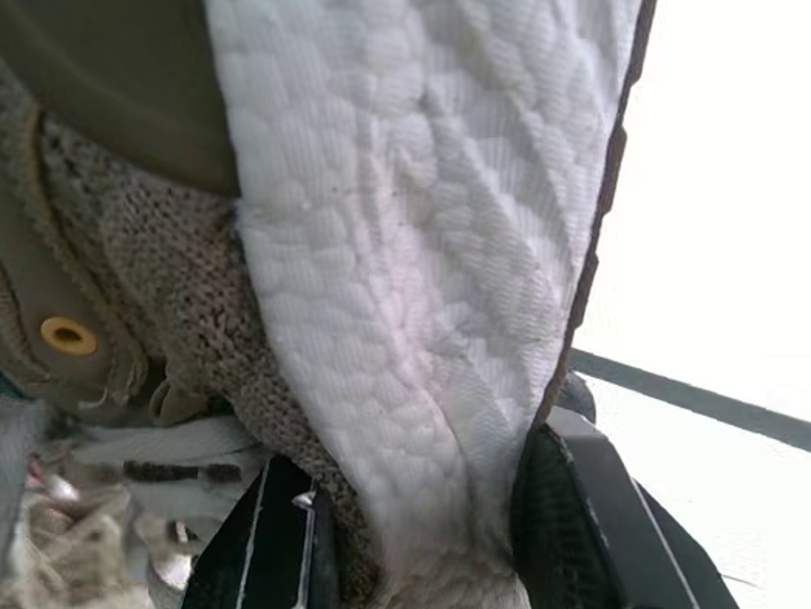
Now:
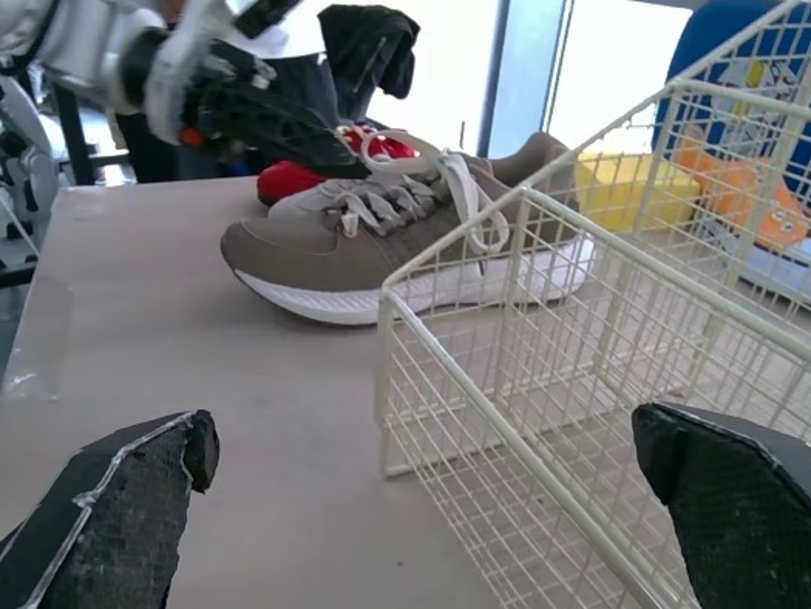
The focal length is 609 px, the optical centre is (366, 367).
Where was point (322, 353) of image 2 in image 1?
out of view
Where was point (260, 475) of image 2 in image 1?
out of view
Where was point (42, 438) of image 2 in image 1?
out of view
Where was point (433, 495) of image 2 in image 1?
out of view
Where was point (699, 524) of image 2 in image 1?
on the gripper
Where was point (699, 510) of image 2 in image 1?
on the gripper
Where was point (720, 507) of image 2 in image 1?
on the gripper
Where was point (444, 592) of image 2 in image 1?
out of view
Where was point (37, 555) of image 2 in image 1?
on the gripper
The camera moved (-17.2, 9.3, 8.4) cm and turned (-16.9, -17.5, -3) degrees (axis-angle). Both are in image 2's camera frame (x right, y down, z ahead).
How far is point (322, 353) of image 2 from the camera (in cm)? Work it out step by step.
Same point in image 1: out of view, so can't triangulate
Estimated depth ~ 39.9 cm
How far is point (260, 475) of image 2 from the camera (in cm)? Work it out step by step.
Same point in image 1: out of view, so can't triangulate
Estimated depth ~ 31.0 cm
